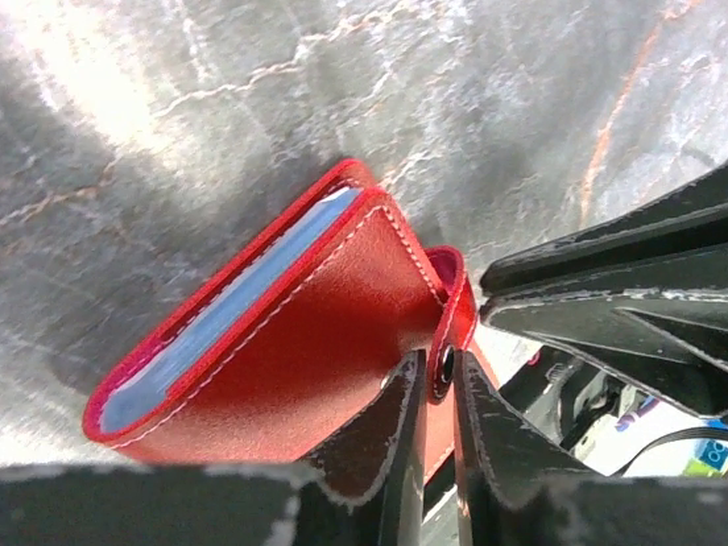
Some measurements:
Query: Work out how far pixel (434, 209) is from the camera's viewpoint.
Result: Around 16.3cm.
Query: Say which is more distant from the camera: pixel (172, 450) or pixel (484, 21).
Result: Pixel (484, 21).
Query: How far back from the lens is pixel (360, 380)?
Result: Around 13.3cm.
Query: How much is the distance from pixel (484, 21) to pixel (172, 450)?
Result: Around 12.3cm.
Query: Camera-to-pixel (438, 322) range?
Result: Around 13.9cm.
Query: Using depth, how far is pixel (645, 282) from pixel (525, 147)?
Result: Around 6.4cm.
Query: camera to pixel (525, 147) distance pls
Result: Around 17.8cm.
